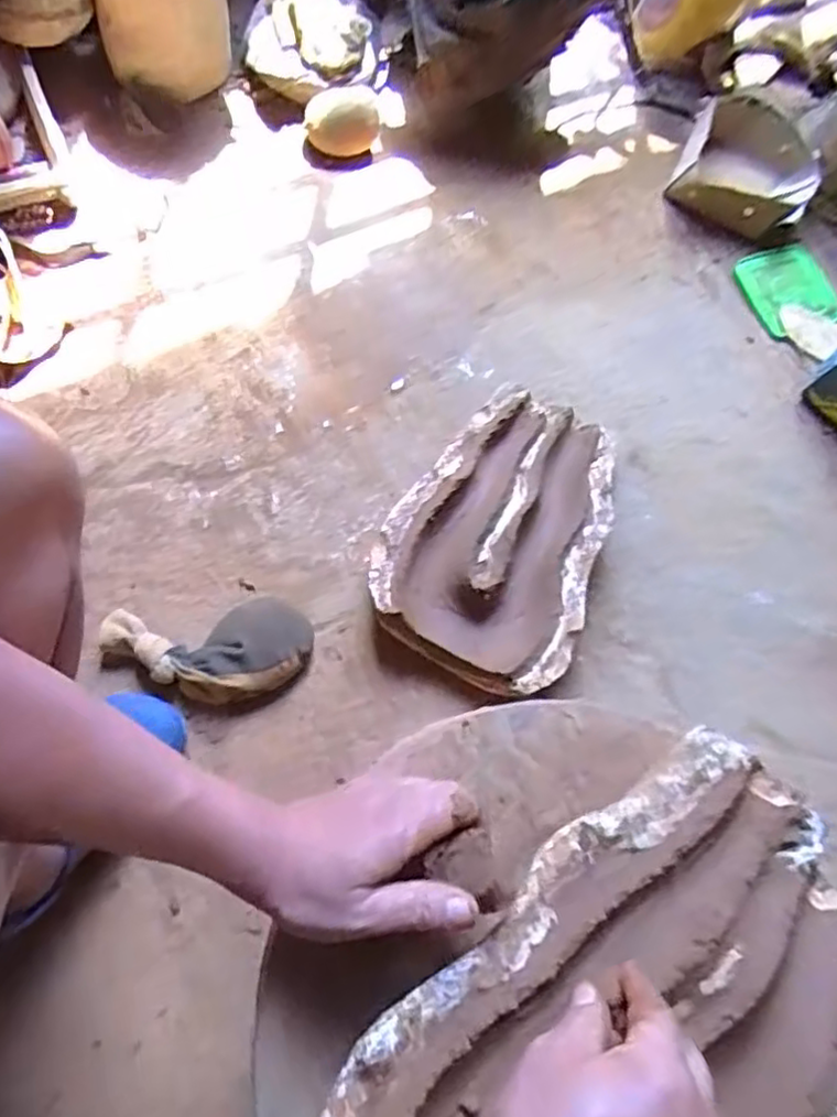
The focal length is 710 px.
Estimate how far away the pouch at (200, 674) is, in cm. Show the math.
Endpoints: (101, 663), (314, 643)
Physical size ~ 22.8 cm
Size in the image = sqrt((314 - 101)**2 + (663 - 643)**2) = 214 px
Distance = focal length * physical size / size in the image = 710 * 22.8 / 214 = 75.6 cm
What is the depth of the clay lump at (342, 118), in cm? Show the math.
Endpoints: (303, 122), (380, 122)
Physical size ~ 11.5 cm
Size in the image = 380 - 303 = 77 px
Distance = focal length * physical size / size in the image = 710 * 11.5 / 77 = 106.0 cm
